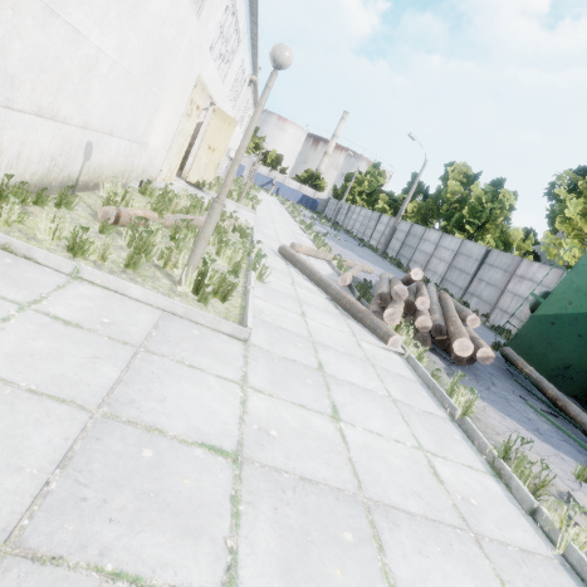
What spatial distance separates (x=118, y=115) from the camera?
8.25 meters

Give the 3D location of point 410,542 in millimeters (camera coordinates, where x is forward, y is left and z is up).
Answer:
(2955, -821, -1718)

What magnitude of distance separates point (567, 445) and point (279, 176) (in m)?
68.1

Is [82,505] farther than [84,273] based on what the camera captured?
No

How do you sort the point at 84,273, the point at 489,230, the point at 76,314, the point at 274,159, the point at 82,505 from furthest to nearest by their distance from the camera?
the point at 274,159
the point at 489,230
the point at 84,273
the point at 76,314
the point at 82,505

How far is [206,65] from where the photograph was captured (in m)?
13.5

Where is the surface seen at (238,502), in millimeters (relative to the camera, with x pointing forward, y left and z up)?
(2605, 334, -1262)

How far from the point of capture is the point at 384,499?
3268 millimetres

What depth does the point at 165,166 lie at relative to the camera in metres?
14.1

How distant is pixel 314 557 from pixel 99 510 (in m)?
1.22

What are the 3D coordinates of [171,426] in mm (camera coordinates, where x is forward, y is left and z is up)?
(2964, 855, -922)

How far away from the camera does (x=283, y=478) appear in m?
2.98

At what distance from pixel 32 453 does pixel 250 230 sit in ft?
39.6

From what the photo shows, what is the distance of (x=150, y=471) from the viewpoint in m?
2.52

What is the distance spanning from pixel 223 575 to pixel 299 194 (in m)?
64.9

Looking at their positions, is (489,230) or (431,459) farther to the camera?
(489,230)

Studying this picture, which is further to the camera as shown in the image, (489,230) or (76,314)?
(489,230)

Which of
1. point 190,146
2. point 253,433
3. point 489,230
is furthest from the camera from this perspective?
point 489,230

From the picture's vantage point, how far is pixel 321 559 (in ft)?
8.15

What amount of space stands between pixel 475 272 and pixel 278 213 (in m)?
13.8

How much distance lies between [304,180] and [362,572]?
246 ft

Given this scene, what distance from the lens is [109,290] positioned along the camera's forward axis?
14.9ft

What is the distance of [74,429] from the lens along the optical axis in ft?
8.41
